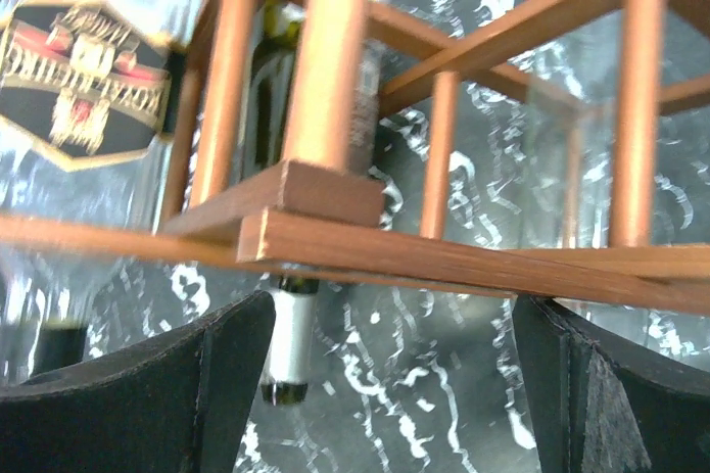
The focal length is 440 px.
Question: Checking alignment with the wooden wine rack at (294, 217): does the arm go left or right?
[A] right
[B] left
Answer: B

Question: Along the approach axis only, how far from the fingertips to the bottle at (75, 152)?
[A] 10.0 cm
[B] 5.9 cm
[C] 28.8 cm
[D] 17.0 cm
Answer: B

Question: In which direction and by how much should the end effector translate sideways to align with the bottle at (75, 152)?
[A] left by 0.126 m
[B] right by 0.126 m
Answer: A

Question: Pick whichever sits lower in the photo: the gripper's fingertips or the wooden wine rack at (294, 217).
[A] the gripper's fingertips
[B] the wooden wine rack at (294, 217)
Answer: A

